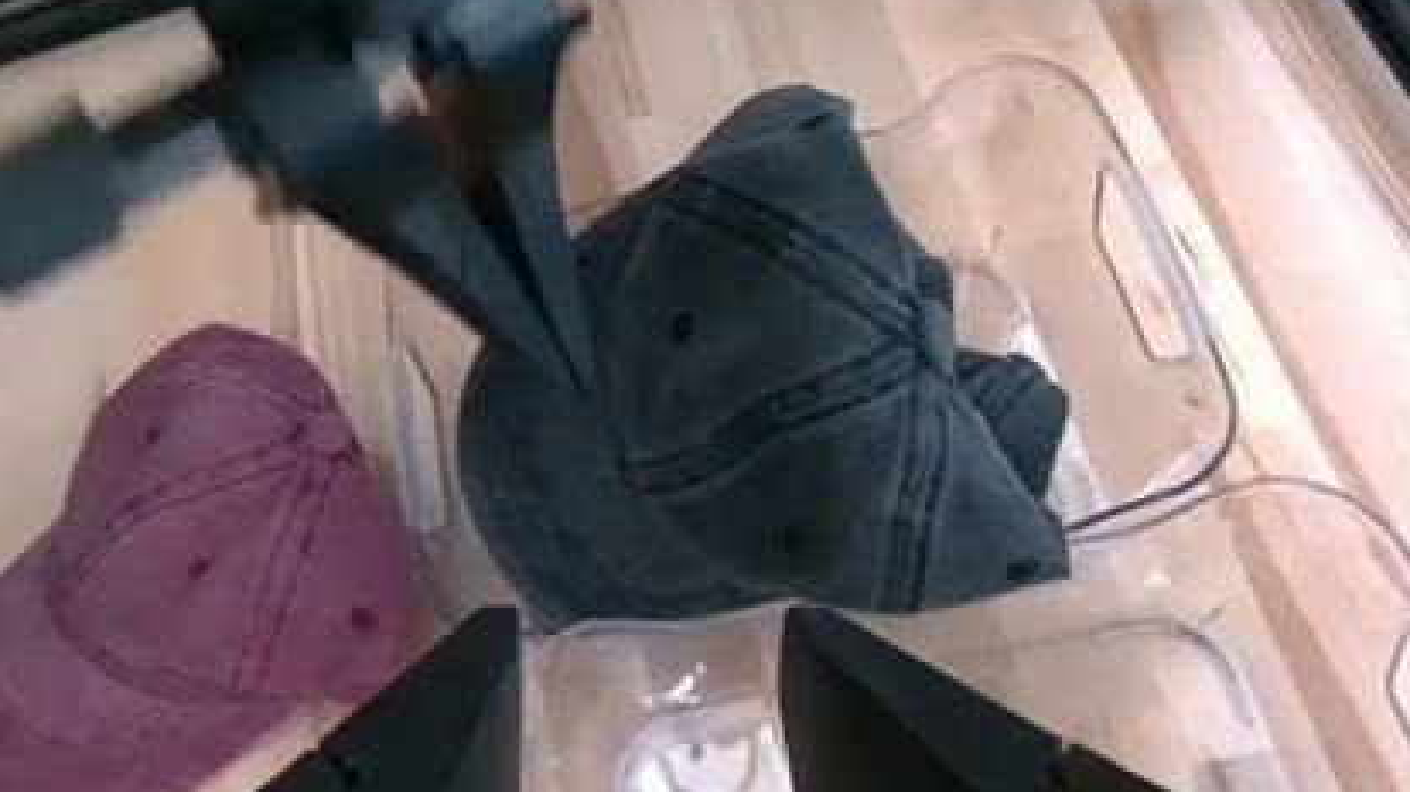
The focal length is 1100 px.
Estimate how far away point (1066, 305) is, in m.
0.462
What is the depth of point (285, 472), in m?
0.423
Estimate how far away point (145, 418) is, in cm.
44.4
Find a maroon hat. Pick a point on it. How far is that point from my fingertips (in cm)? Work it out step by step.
Where the fingertips would meet: at (669, 649), depth ~ 10.9 cm
Maroon hat: at (196, 609), depth ~ 40.7 cm
Ahead = object depth - fingertip depth = 40.7 - 10.9 = 29.8 cm
Right of the fingertips ~ -14.6 cm
Down from the fingertips ~ 3.6 cm
Straight-line distance = sqrt(ahead**2 + right**2 + down**2) = sqrt(29.8**2 + (-14.6)**2 + 3.6**2) = 33.4 cm
